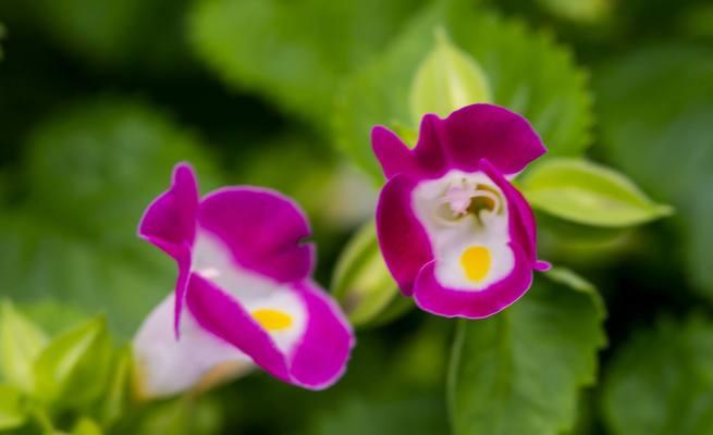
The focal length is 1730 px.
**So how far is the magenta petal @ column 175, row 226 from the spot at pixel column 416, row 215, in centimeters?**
Around 2.9 cm, point to point.

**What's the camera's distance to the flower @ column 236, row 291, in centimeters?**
Maybe 21.6 cm.

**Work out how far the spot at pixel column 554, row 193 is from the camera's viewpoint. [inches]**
8.7 in from the camera.

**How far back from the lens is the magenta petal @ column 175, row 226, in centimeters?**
Depth: 20.5 cm.

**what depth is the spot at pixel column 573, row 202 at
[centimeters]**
Roughly 21.9 cm from the viewpoint.

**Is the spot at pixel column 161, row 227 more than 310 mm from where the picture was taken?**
No.

